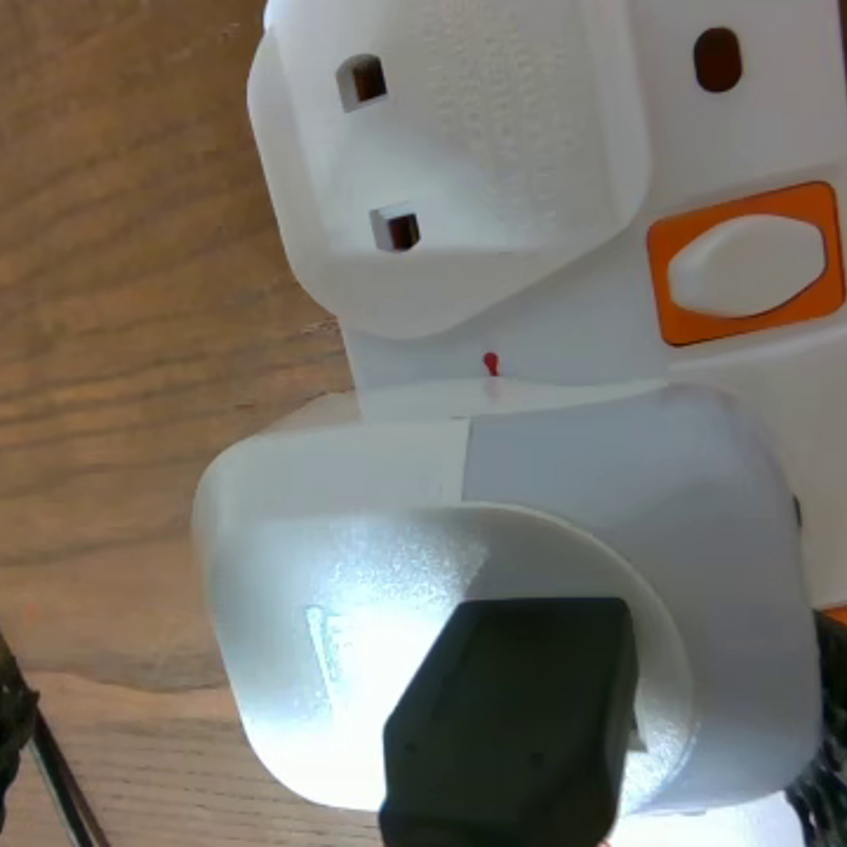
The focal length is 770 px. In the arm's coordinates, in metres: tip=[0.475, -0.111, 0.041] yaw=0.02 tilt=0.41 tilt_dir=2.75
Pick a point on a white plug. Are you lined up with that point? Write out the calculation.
White plug: at (448, 109)
Where the gripper would land: (358, 700)
Error right in the picture ≈ 0.003 m
Error up in the picture ≈ 0.071 m
Picture right, in the arm's axes = (cos(yaw), sin(yaw)) = (cos(0.02), sin(0.02)) = (1.000, 0.020)
Picture up, in the arm's axes = (-sin(yaw), cos(yaw)) = (-0.020, 1.000)
Move = error right · picture right + error up · picture up = 0.003 · (1.000, 0.020) + 0.071 · (-0.020, 1.000) = (0.002, 0.071) m
New position = tip + move = (0.475, -0.111) + (0.002, 0.071) = (0.477, -0.040) m
Length of the move = √(0.002² + 0.071²) = 0.071 m
Lined up (within 0.02 m)? 0.071 ≥ 0.02, so no
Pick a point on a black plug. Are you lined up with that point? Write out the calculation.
Black plug: at (504, 732)
Where the gripper would land: (358, 700)
Error right in the picture ≈ 0.023 m
Error up in the picture ≈ 0.025 m (measured in the arm's xy plane; from this camera angle, the point appears below the landing spot)
Picture right, in the arm's axes = (cos(yaw), sin(yaw)) = (cos(0.02), sin(0.02)) = (1.000, 0.020)
Picture up, in the arm's axes = (-sin(yaw), cos(yaw)) = (-0.020, 1.000)
Move = error right · picture right + error up · picture up = 0.023 · (1.000, 0.020) + 0.025 · (-0.020, 1.000) = (0.022, 0.025) m
New position = tip + move = (0.475, -0.111) + (0.022, 0.025) = (0.497, -0.086) m
Length of the move = √(0.022² + 0.025²) = 0.033 m
Lined up (within 0.02 m)? 0.033 ≥ 0.02, so no
